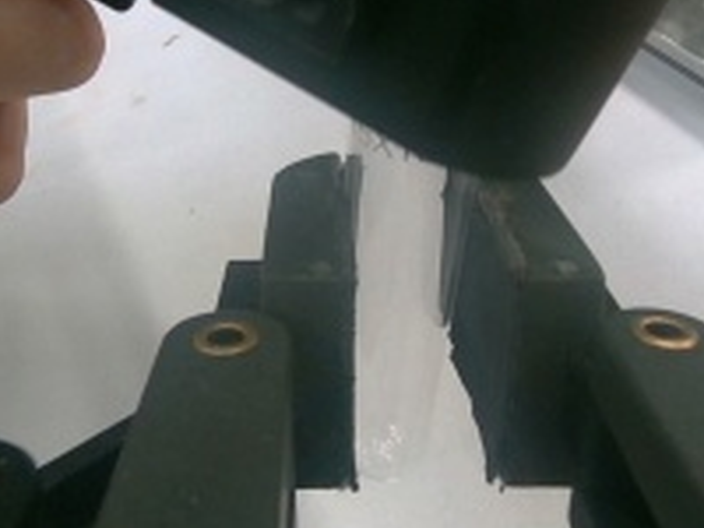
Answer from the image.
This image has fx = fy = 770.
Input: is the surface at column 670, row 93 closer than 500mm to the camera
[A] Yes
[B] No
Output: [A] Yes
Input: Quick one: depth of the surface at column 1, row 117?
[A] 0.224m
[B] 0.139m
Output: [B] 0.139m
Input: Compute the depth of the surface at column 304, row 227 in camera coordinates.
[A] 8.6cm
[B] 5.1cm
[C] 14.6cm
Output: [A] 8.6cm
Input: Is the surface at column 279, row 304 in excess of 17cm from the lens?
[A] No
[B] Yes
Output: [A] No
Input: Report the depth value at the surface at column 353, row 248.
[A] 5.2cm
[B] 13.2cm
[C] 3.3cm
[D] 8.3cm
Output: [D] 8.3cm
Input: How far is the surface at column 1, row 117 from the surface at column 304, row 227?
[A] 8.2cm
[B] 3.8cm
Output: [A] 8.2cm
